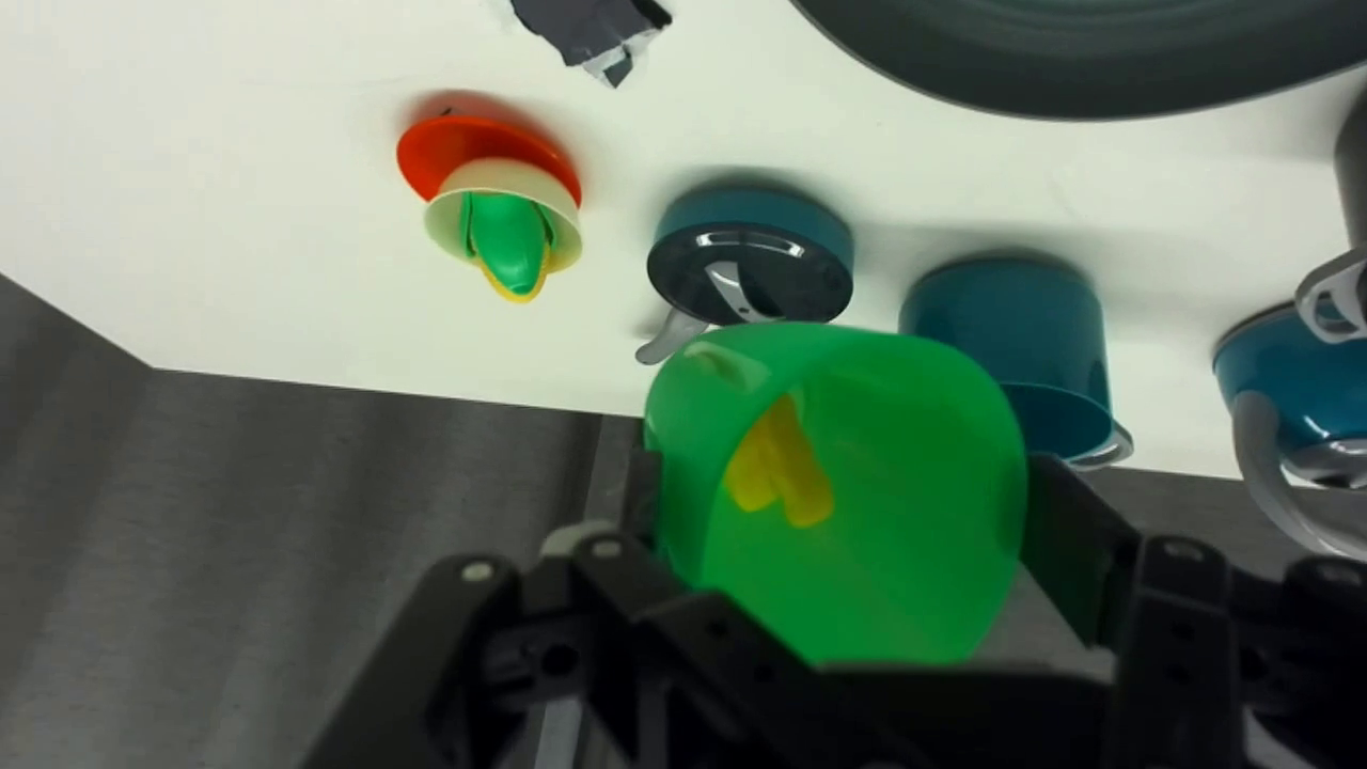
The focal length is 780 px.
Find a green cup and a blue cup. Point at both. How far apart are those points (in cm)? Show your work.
Green cup: at (876, 585), depth ~ 18.2 cm
Blue cup: at (1008, 305), depth ~ 39.8 cm
Offset in the image plane ~ 14.8 cm
Depth offset = 39.8 - 18.2 = 21.6 cm
Total distance = sqrt(offset in the image plane**2 + depth offset**2) = sqrt(14.8**2 + 21.6**2) = 26.2 cm
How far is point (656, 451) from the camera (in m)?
0.15
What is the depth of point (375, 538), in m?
1.20
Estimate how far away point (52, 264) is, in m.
0.59
